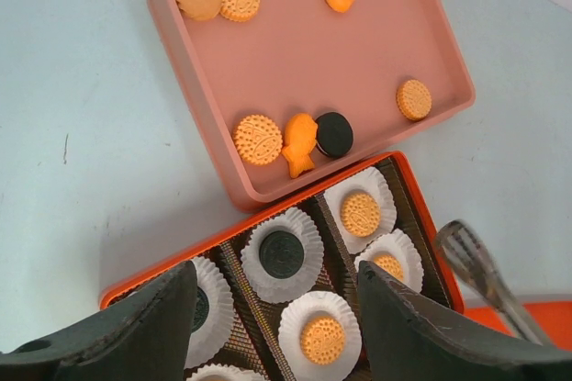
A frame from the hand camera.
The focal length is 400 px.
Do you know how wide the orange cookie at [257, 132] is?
Looks like 4.6 centimeters.
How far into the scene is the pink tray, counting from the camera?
The depth is 42.1 centimeters.
